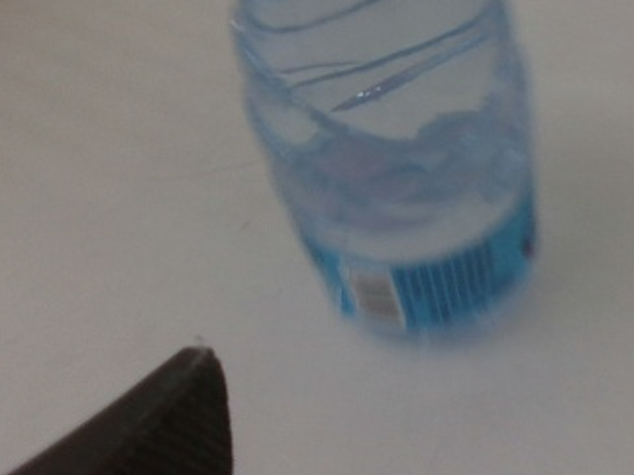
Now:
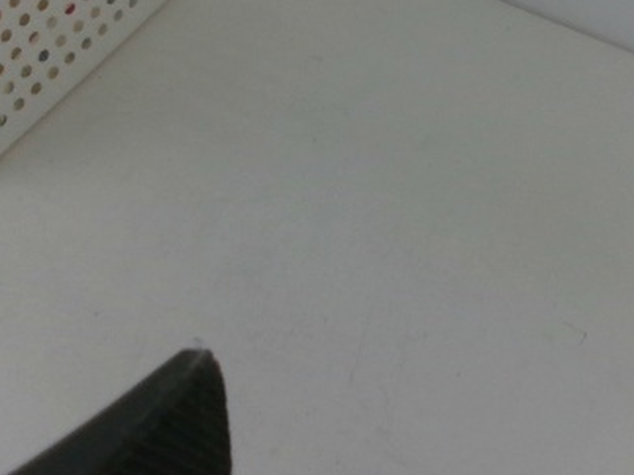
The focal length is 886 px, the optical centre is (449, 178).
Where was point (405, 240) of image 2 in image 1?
[399, 431]
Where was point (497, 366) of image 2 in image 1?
out of view
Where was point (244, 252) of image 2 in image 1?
hidden
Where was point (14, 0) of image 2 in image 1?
out of view
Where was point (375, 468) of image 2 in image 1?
out of view
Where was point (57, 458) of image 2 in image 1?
on the gripper
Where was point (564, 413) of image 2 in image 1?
out of view
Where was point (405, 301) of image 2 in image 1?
out of view
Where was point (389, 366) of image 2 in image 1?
out of view
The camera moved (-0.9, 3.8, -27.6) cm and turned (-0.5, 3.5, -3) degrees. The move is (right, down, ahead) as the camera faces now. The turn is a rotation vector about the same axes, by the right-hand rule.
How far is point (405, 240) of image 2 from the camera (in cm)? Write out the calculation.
Same point in image 1: (399, 431)
Lens distortion: small
With the camera's turn undone = (399, 431) rotated by (0.5, -3.5, 3) degrees = (332, 420)
Disparity in y = 420 - 240 = 180 px
Pixels from centre = 420 - 178 = 242 px
Depth = (focal length × move down - pixels from centre × move ahead) / disparity = (886 × 3.8 - 242 × (-27.6)) / 180 = (3366.8 - (-6679.2)) / 180 = 10046 / 180 = 55.8 cm
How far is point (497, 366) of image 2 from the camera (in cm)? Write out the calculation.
Same point in image 1: out of view, so can't triangulate
Depth ≈ 50.4 cm
